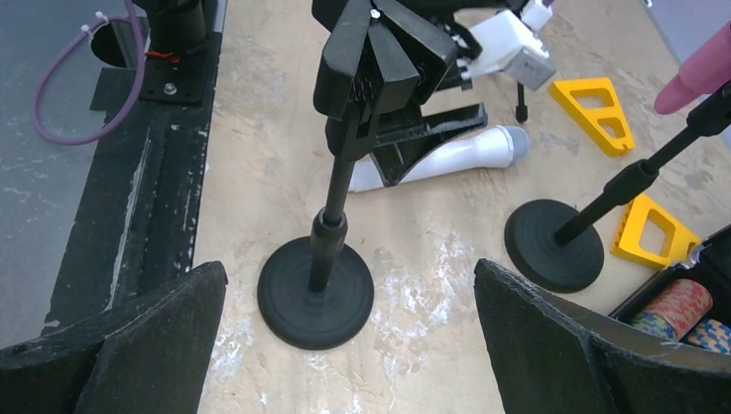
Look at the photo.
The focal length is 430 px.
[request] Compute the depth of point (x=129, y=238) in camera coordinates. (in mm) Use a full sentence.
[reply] The camera sees point (x=129, y=238) at a depth of 398 millimetres.
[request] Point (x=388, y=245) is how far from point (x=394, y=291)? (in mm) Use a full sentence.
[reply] distance from point (x=394, y=291) to point (x=388, y=245) is roughly 50 millimetres
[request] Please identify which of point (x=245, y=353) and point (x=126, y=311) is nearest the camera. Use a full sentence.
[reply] From the camera's viewpoint, the closer of point (x=245, y=353) and point (x=126, y=311) is point (x=126, y=311).
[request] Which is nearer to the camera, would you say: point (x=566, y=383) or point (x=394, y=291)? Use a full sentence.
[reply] In this photo, of point (x=566, y=383) and point (x=394, y=291), the one closer to the camera is point (x=566, y=383).
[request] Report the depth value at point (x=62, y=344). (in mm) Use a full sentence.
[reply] Point (x=62, y=344) appears at a camera distance of 74 millimetres.
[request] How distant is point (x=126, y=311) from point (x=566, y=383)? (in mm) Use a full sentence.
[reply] The direct distance between point (x=566, y=383) and point (x=126, y=311) works out to 97 millimetres.
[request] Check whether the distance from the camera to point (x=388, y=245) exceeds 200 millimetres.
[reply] yes
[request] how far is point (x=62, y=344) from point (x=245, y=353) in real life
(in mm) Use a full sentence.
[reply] The actual distance between point (x=245, y=353) and point (x=62, y=344) is close to 318 millimetres.
